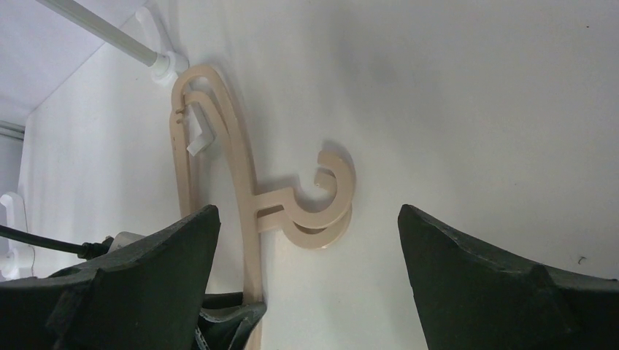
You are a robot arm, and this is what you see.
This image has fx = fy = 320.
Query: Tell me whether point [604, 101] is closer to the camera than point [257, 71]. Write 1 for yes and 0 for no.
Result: 1
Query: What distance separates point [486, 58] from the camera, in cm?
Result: 27.8 cm
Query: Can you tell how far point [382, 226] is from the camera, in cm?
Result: 28.8 cm
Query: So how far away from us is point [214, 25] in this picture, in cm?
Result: 48.9 cm
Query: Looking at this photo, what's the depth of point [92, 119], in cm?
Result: 62.4 cm
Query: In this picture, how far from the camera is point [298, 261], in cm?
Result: 32.1 cm
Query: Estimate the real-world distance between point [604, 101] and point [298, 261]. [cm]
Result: 28.6 cm
